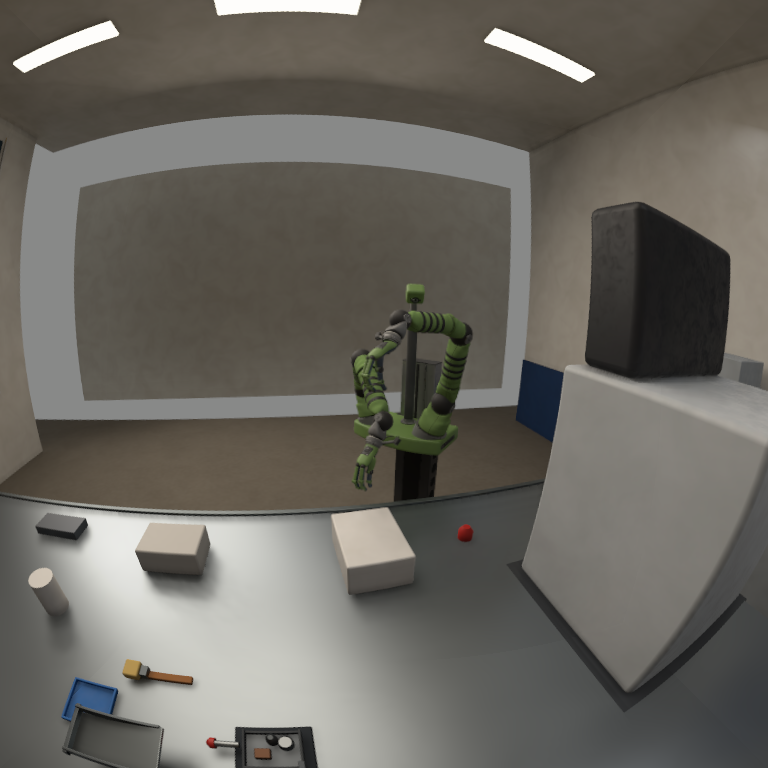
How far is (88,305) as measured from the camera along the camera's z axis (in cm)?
484.6

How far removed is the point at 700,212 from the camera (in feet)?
6.321

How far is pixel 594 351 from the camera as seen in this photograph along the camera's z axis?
827 mm

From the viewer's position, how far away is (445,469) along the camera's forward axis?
3.624 m

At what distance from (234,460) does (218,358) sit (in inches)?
109.40

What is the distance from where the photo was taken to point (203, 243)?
5179mm

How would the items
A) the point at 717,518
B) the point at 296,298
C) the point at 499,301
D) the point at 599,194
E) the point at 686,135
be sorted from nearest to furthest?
the point at 717,518 → the point at 686,135 → the point at 599,194 → the point at 296,298 → the point at 499,301

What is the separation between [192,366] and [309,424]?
2.651 m

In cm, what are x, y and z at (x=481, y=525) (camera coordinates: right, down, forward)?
(40.7, 59.1, 135.7)

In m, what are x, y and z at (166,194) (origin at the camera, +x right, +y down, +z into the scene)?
(-3.829, -3.336, 4.769)

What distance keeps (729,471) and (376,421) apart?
3.612 feet

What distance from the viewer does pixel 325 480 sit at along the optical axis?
3330 mm

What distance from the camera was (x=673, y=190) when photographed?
214.6 centimetres

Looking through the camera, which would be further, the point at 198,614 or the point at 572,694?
the point at 198,614

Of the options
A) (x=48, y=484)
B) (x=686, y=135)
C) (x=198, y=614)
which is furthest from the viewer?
(x=48, y=484)

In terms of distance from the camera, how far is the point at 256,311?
224.01 inches

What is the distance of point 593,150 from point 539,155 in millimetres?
1137

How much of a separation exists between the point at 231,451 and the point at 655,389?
4.056m

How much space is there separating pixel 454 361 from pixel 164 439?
13.395ft

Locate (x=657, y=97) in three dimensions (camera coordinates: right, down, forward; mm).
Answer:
(2722, -2851, 1900)

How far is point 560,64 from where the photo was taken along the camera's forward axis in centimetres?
197.9

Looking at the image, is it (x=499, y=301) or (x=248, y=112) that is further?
(x=499, y=301)

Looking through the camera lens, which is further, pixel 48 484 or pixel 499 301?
pixel 499 301
